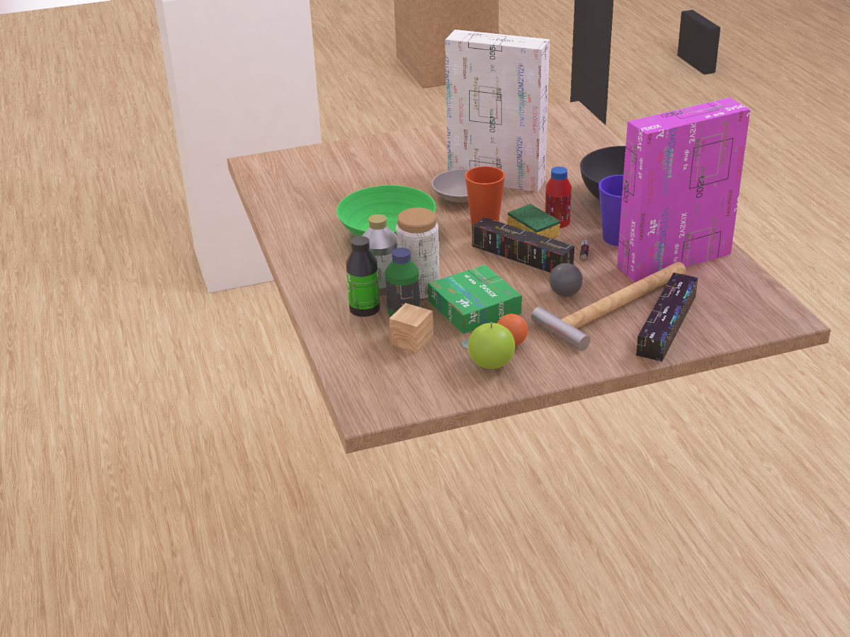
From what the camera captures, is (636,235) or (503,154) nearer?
(636,235)

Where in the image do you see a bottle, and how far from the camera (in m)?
(401,281), 1.899 m

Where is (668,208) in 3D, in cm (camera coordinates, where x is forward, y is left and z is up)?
(196.3, -40.8, 18.5)

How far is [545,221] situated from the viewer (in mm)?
2139

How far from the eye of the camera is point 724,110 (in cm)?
192.9

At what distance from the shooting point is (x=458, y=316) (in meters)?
1.896

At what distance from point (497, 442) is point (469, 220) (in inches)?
37.49

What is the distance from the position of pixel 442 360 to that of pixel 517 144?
599mm

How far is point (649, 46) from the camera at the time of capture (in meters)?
5.285

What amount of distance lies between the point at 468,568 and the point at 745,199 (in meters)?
1.996

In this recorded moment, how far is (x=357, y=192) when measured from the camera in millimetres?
2213

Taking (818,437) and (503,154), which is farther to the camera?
(818,437)

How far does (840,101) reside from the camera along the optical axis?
185.90 inches

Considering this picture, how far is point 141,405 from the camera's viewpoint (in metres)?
3.190

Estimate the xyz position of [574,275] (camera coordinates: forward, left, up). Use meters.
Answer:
(1.951, -0.249, 0.071)

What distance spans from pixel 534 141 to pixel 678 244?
384 mm

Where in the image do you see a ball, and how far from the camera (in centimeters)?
[565,279], 194.8 centimeters

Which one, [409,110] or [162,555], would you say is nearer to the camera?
[162,555]

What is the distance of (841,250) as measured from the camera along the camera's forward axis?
3760 millimetres
